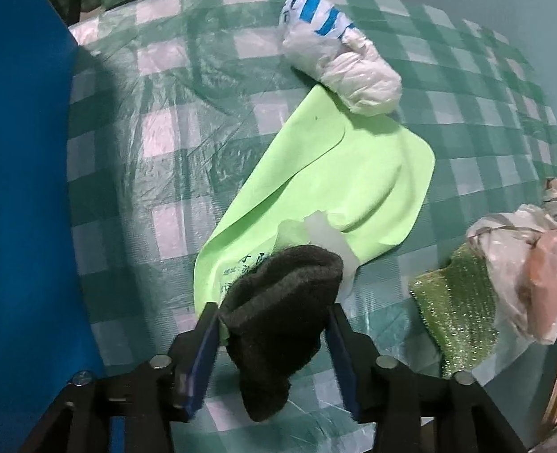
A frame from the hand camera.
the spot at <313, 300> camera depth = 10.9 centimeters
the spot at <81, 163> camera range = 13.7 centimeters
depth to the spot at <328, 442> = 14.8 centimeters
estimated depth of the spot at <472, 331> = 15.4 centimeters
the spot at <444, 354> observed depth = 15.2 centimeters
